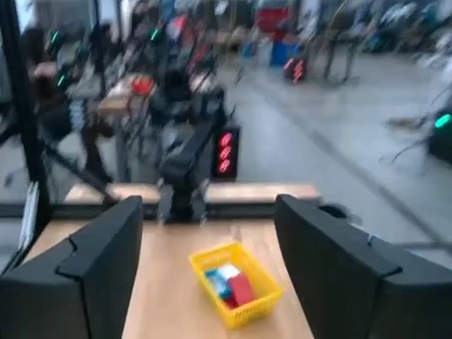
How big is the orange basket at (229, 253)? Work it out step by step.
Physical size: about 15.2 cm
Edge pixels: (218, 247), (260, 317)
Apparent size = sqrt((260 - 218)^2 + (317 - 247)^2) = 82 px
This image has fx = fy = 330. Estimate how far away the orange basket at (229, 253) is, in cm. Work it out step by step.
Distance from the camera = focal length * physical size / apparent size = 330 * 15.2 / 82 = 61.2 cm
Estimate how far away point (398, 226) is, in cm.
238.5
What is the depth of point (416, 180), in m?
3.013
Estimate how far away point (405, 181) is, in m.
2.995
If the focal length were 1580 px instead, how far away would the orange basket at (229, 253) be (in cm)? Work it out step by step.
Distance from the camera = focal length * physical size / apparent size = 1580 * 15.2 / 82 = 292.9 cm
